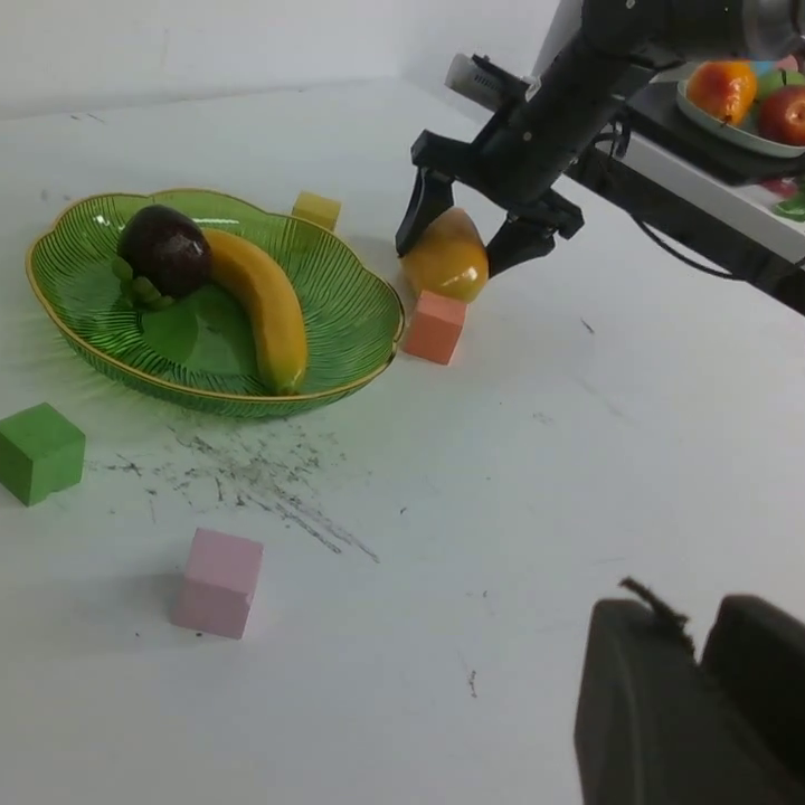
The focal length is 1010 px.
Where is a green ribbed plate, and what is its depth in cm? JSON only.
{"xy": [178, 353], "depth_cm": 66.2}
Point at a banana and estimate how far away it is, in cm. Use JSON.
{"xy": [247, 272], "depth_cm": 68.4}
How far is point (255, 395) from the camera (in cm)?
64.5
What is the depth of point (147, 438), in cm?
60.7
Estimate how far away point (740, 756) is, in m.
0.086
